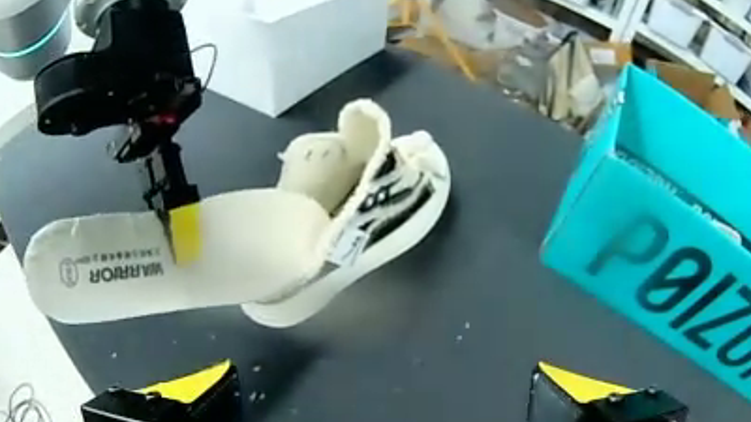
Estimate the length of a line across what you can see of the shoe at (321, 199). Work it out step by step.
True size ~ 13.0 cm
Edges: (287, 149), (369, 270)
Size in the image = sqrt((369 - 287)**2 + (270 - 149)**2) = 146 px
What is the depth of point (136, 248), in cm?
21.7
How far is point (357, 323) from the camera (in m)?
0.339
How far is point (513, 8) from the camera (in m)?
2.082
